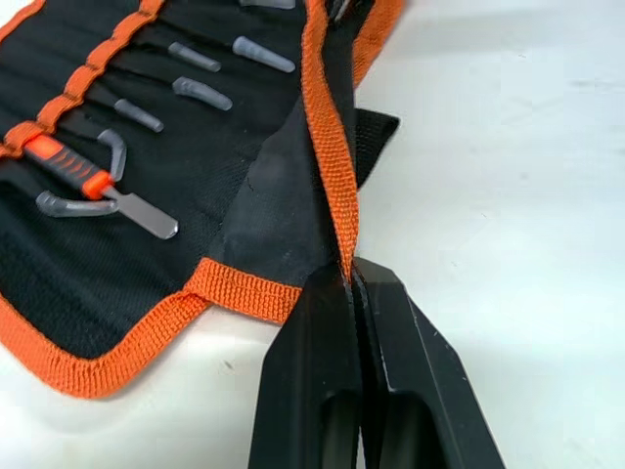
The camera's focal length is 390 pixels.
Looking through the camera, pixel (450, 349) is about 2.6 inches away.
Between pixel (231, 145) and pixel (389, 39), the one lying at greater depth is pixel (389, 39).
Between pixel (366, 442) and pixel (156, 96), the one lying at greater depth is pixel (156, 96).
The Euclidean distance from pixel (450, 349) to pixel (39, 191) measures 5.3 inches.
